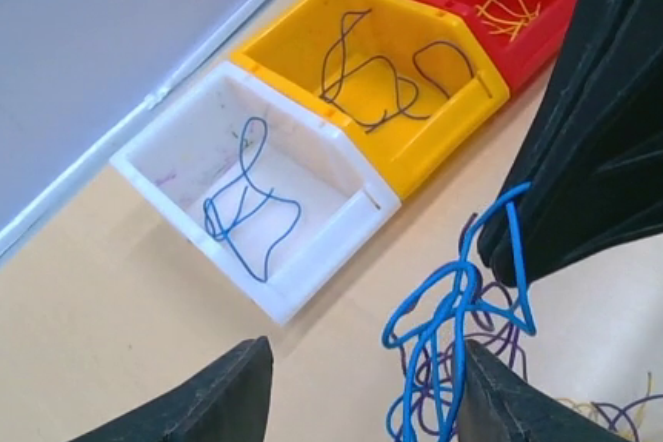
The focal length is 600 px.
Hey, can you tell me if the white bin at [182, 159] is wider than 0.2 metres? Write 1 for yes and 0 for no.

0

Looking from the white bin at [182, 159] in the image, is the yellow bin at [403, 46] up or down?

up

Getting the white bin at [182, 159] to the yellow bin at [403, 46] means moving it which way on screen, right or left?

right

